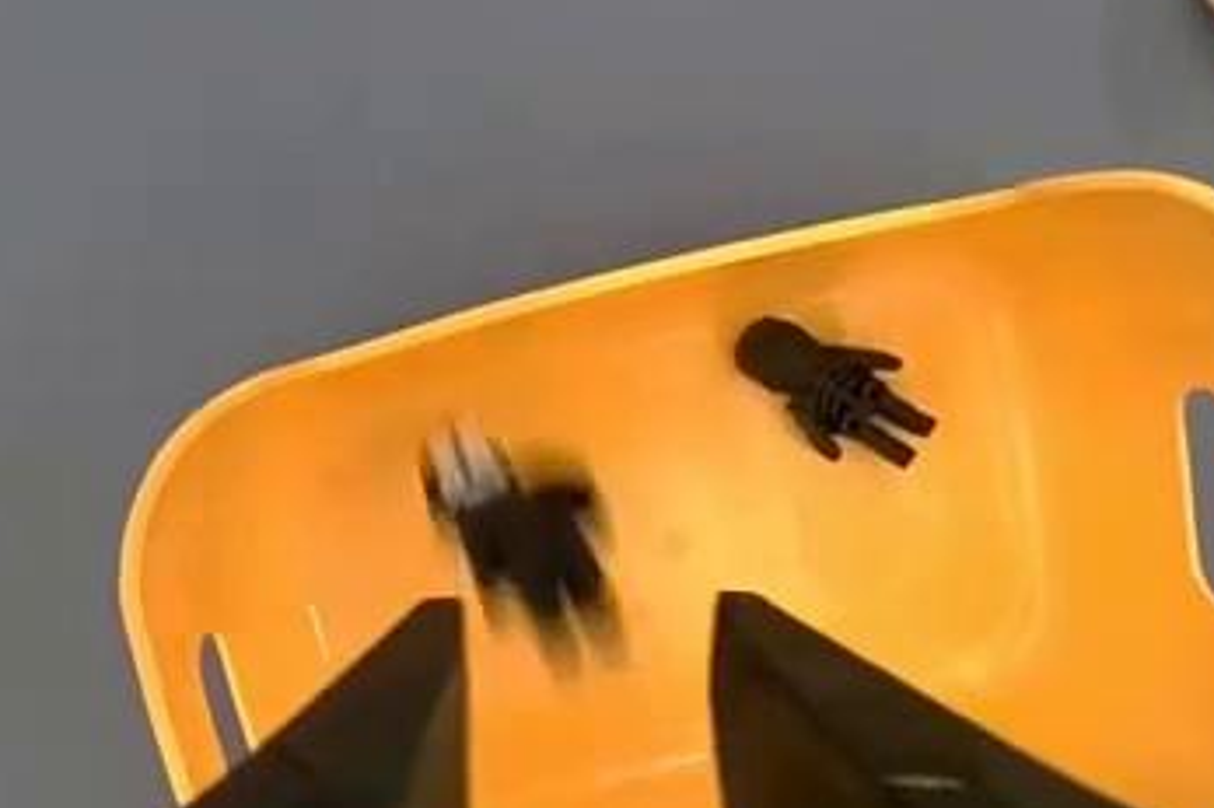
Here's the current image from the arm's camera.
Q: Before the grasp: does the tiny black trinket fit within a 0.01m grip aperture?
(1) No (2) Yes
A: (1) No
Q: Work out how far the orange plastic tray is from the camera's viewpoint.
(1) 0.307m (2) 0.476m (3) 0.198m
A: (3) 0.198m
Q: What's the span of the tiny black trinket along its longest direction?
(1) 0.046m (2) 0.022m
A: (1) 0.046m
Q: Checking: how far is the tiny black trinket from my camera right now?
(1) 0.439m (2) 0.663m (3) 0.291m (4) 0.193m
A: (4) 0.193m
